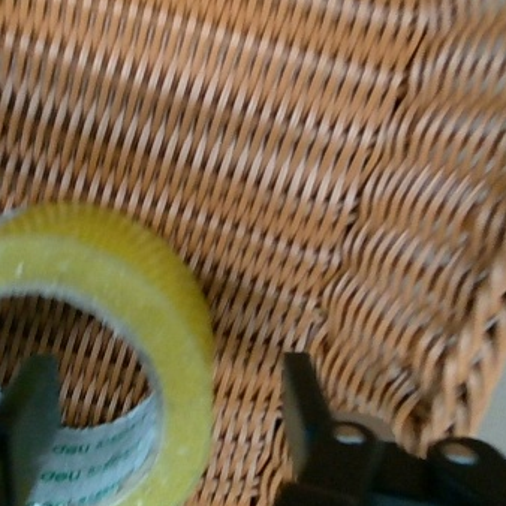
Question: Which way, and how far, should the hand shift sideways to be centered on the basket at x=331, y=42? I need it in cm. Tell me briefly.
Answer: Just about 5.4 cm to the right.

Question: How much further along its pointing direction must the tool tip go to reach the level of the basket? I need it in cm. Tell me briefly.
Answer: 4.8 cm.

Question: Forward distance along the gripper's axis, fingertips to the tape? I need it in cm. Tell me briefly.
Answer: Still 2.2 cm.

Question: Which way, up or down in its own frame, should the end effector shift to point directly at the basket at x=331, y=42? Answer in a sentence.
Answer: In the gripper frame, pointing straight at the basket at x=331, y=42 requires the gripper to move up.

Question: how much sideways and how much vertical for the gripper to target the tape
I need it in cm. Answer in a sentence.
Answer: I'd say 1.5 cm to the left and 4.2 cm down.

